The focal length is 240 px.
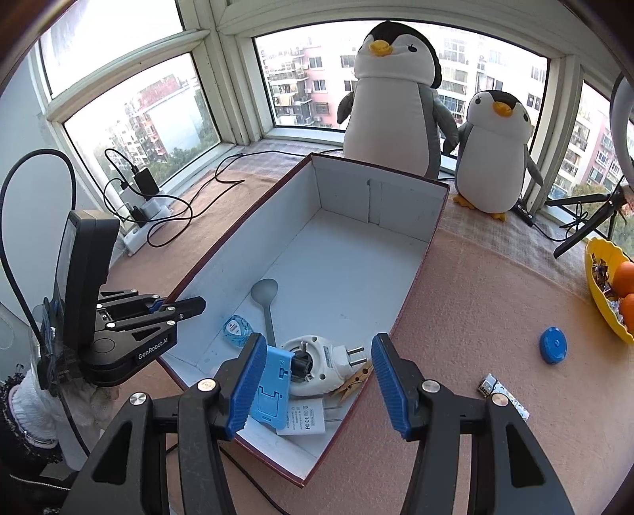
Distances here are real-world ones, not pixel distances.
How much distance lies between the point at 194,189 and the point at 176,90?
11.03 inches

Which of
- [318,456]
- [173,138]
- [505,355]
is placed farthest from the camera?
[173,138]

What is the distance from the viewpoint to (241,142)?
0.596m

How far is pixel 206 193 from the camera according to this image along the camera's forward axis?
47.8cm

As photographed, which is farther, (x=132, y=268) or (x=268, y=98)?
(x=268, y=98)

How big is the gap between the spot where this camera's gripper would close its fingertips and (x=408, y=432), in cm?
7.4

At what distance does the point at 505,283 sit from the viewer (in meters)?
0.265

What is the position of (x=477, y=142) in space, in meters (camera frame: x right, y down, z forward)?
(0.241, -0.200, 0.270)

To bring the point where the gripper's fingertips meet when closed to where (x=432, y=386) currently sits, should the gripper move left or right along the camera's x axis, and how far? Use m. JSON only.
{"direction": "right", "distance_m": 0.040}

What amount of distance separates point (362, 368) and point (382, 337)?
0.446 feet

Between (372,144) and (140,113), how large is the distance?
525mm

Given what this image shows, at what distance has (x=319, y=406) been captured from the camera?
0.650 ft

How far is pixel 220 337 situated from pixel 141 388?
149 mm

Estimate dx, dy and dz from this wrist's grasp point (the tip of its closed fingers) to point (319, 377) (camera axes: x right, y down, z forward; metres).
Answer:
(0.001, 0.049, 0.063)

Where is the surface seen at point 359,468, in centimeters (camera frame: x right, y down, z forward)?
(4.1, 18.5, 17.9)

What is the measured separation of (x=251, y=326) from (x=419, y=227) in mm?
251

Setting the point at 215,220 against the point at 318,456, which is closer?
the point at 318,456

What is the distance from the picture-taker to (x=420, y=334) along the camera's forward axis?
25.0 cm

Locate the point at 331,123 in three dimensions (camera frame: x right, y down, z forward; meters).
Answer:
(0.035, -0.375, 0.521)

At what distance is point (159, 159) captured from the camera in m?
0.465

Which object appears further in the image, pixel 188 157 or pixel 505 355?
pixel 188 157

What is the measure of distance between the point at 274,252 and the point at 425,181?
21.1cm

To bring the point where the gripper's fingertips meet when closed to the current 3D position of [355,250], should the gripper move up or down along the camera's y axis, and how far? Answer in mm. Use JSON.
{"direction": "up", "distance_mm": 70}

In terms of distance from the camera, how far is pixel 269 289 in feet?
0.991

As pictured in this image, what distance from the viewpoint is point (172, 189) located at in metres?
0.494

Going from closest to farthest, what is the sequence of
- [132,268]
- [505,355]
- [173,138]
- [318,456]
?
1. [318,456]
2. [505,355]
3. [132,268]
4. [173,138]

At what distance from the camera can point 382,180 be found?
281 mm
